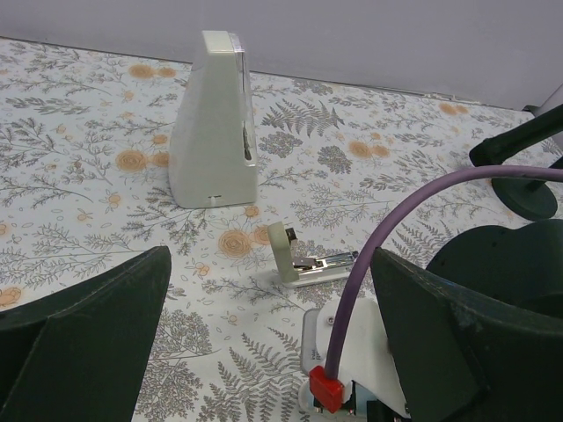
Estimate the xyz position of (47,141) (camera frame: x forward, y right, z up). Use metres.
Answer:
(0.447, -0.298, 0.095)

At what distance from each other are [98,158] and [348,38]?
0.49 m

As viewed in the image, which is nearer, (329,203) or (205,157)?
(205,157)

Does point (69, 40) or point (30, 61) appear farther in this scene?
point (69, 40)

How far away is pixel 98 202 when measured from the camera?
413mm

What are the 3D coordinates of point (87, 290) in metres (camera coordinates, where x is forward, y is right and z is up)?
(0.093, -0.051, -0.021)

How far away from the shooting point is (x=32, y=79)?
0.50 meters

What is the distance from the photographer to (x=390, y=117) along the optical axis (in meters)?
0.66

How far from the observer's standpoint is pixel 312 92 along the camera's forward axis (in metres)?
0.65

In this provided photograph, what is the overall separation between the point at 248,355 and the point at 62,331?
302 mm

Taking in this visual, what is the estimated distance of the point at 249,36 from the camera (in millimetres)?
614

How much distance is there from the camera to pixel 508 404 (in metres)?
0.07

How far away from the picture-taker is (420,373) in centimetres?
10.1

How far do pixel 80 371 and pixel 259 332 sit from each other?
11.85 inches

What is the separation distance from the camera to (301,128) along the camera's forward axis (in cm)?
57.7

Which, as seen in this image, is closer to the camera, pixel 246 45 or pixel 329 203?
pixel 329 203

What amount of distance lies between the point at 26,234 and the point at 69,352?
36.9cm
